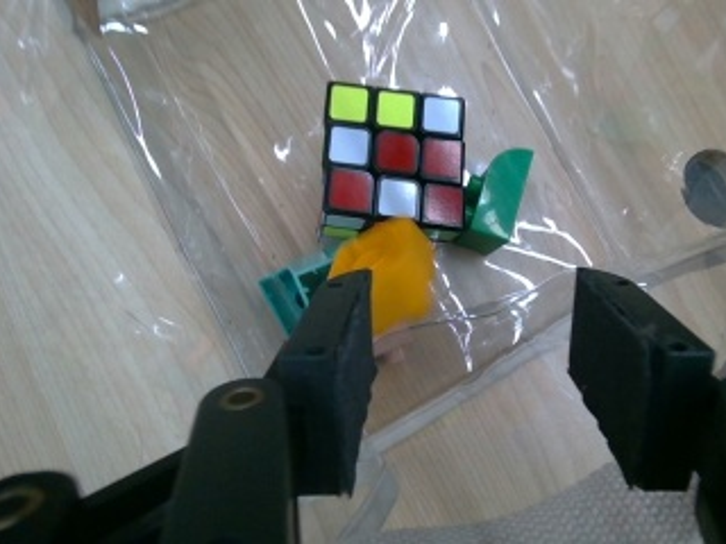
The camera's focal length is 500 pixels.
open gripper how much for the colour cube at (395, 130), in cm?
Around 5.5 centimetres.

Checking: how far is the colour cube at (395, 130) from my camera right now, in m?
Around 0.195 metres.

